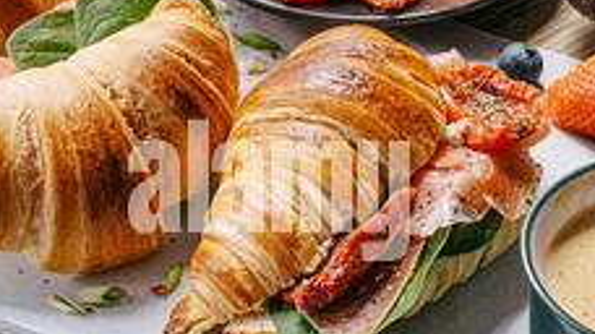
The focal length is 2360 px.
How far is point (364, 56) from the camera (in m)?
0.769
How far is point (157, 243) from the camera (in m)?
0.774
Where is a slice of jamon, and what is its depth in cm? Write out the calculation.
Pixel: (421, 217)
Opposite edges: (288, 298), (528, 155)
Size in the image = √((528 − 288)² + (298 − 155)²) = 279 px
True size ≈ 8.8 cm
Depth = focal length × true size / size in the image = 2360 × 8.8 / 279 = 74.4 cm
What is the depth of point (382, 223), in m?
0.738
